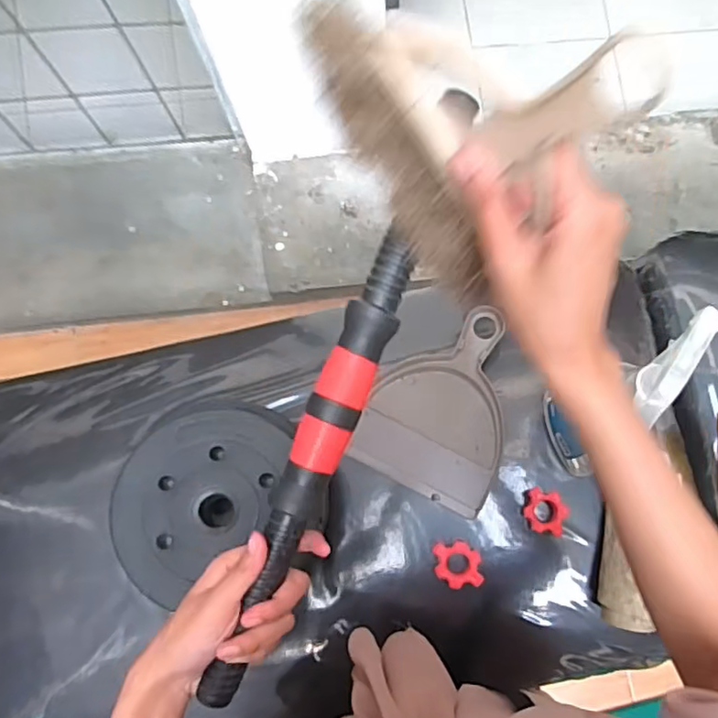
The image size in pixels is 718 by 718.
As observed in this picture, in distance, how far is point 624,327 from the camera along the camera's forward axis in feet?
2.268

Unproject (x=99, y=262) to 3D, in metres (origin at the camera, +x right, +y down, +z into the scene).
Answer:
(-0.514, -0.178, 1.402)

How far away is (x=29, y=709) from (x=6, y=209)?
1.082m

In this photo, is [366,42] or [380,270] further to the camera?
[380,270]

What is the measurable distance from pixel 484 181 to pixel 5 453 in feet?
1.907

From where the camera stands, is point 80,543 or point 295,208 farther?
point 295,208

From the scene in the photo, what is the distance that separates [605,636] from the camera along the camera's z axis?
559 millimetres

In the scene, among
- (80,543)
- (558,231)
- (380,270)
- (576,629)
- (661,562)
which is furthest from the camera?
(80,543)

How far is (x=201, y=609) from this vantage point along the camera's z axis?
354 millimetres

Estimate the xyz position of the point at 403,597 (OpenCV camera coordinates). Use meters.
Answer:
(0.046, 0.245, 0.592)

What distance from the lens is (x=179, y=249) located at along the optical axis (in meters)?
1.383

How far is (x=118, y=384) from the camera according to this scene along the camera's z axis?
69.3cm

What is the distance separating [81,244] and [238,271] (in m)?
0.311

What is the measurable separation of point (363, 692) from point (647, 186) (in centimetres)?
124.8

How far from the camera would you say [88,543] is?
2.057 ft

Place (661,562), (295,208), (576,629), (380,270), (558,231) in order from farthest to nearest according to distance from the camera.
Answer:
(295,208), (576,629), (380,270), (661,562), (558,231)

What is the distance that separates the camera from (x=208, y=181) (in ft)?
4.677

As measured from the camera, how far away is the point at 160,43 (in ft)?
6.263

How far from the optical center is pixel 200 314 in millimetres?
1377

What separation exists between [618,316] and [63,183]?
118.5 centimetres

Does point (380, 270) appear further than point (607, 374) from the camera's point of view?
Yes

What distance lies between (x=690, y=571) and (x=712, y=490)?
38.3cm

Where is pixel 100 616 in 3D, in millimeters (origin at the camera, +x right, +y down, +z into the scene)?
(-250, 258, 613)
